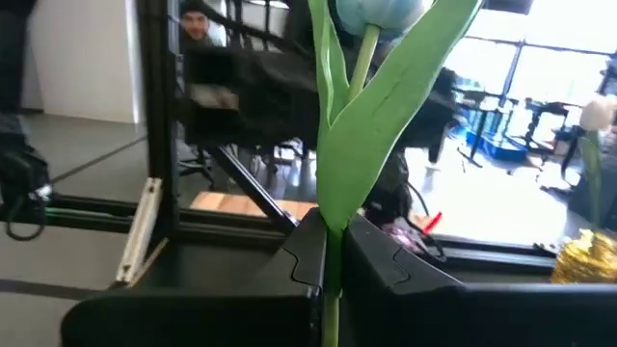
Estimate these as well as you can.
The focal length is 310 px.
- Estimate how far from the lens point <507, 44> is.
(a) 353.2 cm (b) 510.9 cm
- a
- i need the depth for point <83, 137>
(a) 599.4 cm (b) 342.7 cm
- b
- Give me the depth of point <485, 93>.
(a) 56.8 cm (b) 106.3 cm (c) 372.5 cm (d) 199.0 cm
- c
- Point <426, 25> is how far from the camera?
(a) 1.0 cm (b) 9.0 cm (c) 2.1 cm (d) 4.3 cm
- b
- What's the camera depth reading for point <219, 62>?
(a) 50.7 cm (b) 30.7 cm (c) 18.5 cm (d) 11.2 cm
- c
- What's the camera's distance to point <166, 191>?
(a) 25.3 cm (b) 13.0 cm (c) 6.7 cm (d) 49.2 cm
- d
